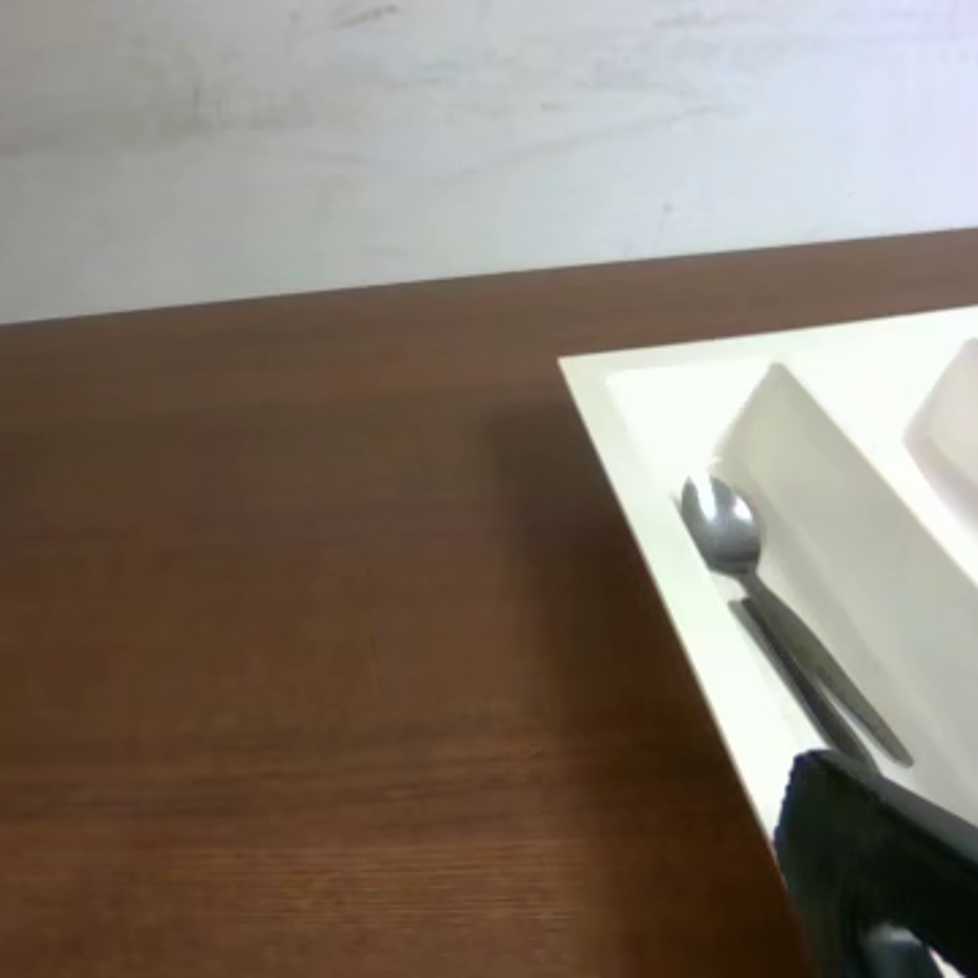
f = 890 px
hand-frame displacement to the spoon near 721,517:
Right by 13.7cm, down by 8.9cm and forward by 23.5cm.
